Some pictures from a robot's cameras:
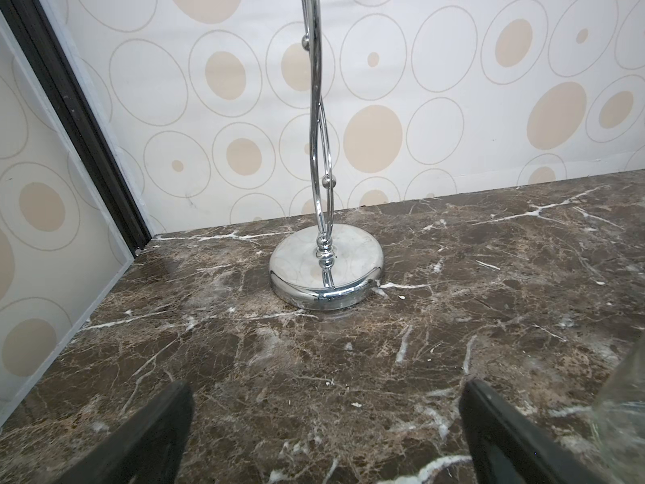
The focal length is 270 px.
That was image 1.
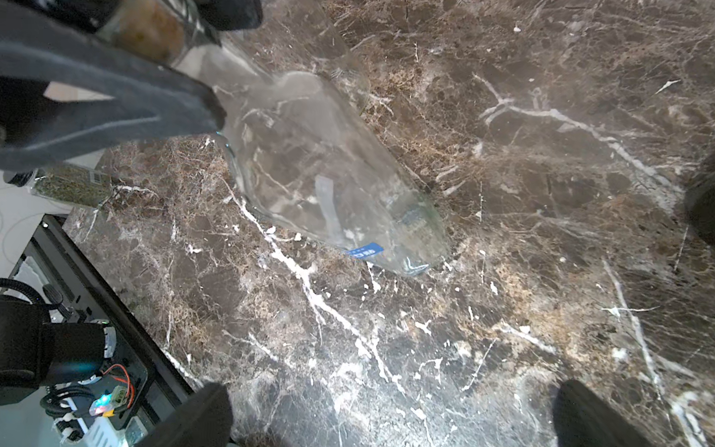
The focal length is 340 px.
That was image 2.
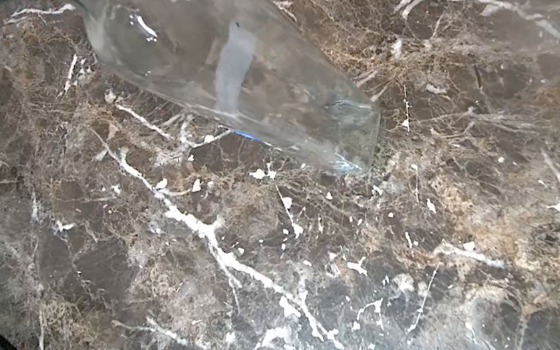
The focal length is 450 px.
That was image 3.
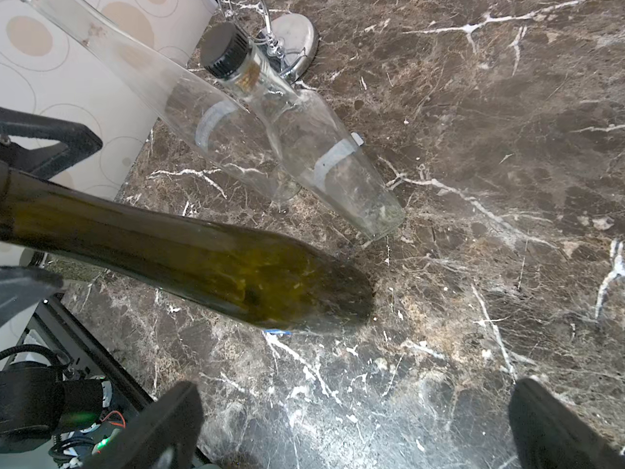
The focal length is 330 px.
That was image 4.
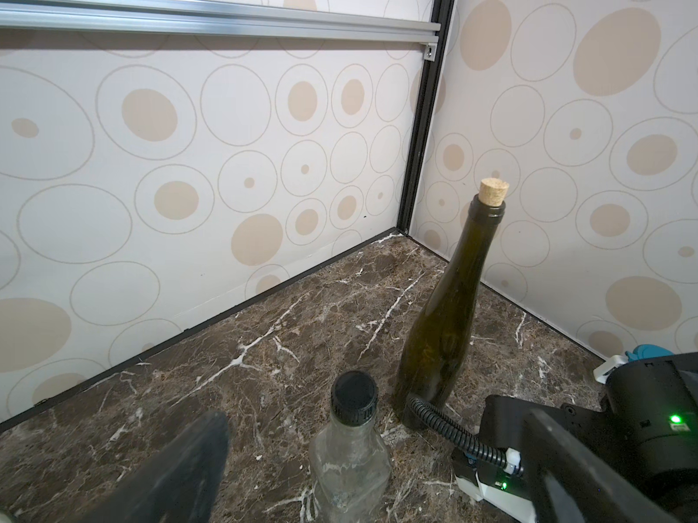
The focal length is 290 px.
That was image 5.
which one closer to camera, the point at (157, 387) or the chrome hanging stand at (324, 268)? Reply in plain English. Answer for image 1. Looks like the point at (157, 387).
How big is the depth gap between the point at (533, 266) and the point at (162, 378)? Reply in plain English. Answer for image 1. Something like 6.7 centimeters.
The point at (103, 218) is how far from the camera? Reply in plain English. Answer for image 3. Depth: 47.0 centimeters.
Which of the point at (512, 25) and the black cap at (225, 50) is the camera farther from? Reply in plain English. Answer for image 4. The point at (512, 25) lies farther out.
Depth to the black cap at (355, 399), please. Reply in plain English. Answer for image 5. That's 17.1 centimeters.
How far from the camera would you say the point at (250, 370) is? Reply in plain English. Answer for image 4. Roughly 43.9 centimeters.
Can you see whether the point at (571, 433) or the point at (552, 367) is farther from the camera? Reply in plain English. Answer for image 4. The point at (552, 367), I'd say.
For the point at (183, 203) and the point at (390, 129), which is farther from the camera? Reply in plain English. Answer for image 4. The point at (183, 203) is further.
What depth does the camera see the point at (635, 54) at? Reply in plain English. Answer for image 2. The depth is 25.4 centimeters.
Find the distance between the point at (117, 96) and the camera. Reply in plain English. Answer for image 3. Roughly 49.1 centimeters.
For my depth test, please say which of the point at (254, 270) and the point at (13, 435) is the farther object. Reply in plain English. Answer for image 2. The point at (13, 435) sits farther back.
